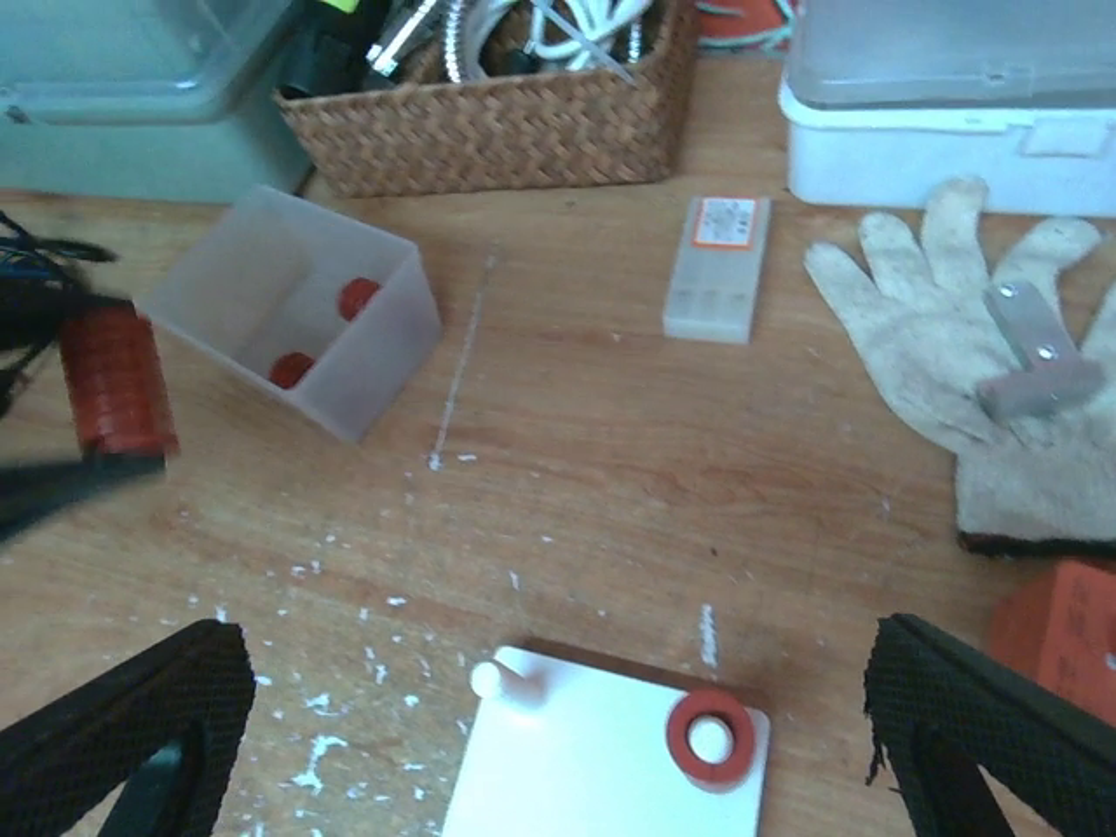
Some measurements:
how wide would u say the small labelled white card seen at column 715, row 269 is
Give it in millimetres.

49 millimetres

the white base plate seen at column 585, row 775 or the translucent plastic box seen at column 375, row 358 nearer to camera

the white base plate

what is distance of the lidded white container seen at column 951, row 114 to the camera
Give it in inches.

13.1 inches

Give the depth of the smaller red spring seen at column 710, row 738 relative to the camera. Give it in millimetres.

220 millimetres

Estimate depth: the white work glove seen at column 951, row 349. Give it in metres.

0.342 metres

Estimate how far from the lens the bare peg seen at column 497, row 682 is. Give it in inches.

9.5 inches

